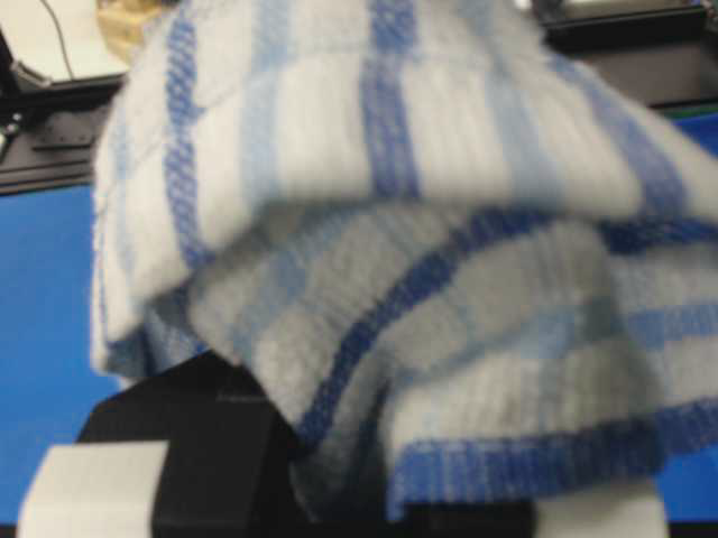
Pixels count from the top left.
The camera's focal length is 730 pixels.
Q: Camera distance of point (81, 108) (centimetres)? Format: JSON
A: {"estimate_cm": 72.2}
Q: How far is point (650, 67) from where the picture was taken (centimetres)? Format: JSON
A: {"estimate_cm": 69.8}
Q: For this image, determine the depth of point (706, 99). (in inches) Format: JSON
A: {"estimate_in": 24.9}
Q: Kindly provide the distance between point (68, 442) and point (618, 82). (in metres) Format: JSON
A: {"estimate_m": 0.563}
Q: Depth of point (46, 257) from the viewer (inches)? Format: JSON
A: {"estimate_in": 21.8}
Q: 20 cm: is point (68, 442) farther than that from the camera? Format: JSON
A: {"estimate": true}
